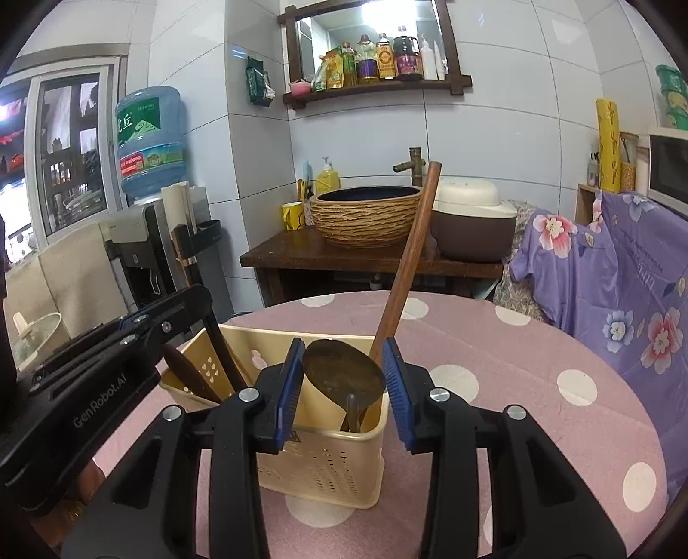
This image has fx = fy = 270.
Of pixel (x=419, y=465) and pixel (x=328, y=243), the one with the larger depth is pixel (x=328, y=243).
Looking at pixel (x=258, y=433) and pixel (x=162, y=213), the one further back is pixel (x=162, y=213).
In this photo, of pixel (x=431, y=281) and pixel (x=382, y=392), the one closer to the camera is pixel (x=382, y=392).
